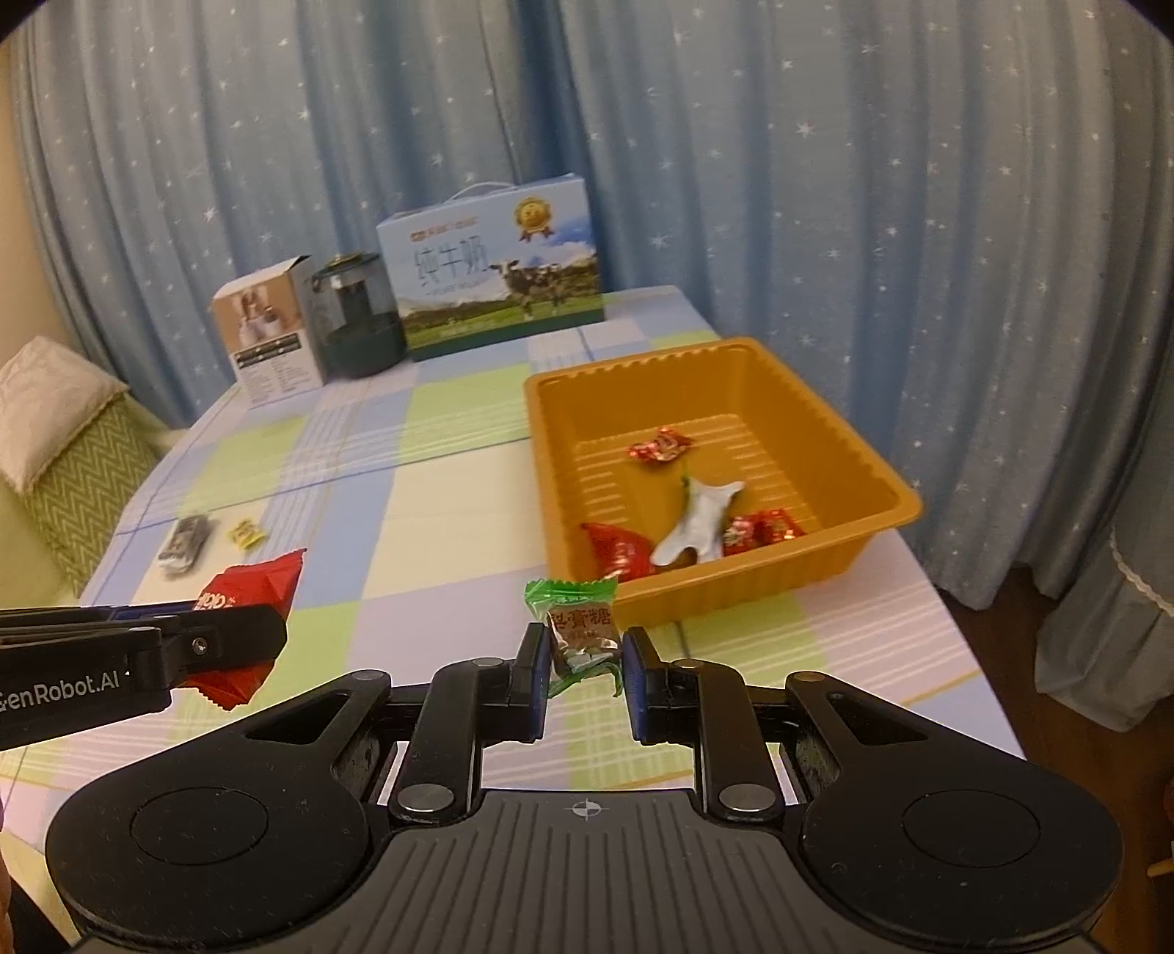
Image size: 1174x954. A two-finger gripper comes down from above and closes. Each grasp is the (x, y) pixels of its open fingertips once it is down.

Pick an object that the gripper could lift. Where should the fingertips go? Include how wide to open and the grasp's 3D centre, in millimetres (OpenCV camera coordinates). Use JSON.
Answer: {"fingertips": [[626, 475], [699, 432]], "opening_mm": 87, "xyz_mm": [69, -47, 465]}

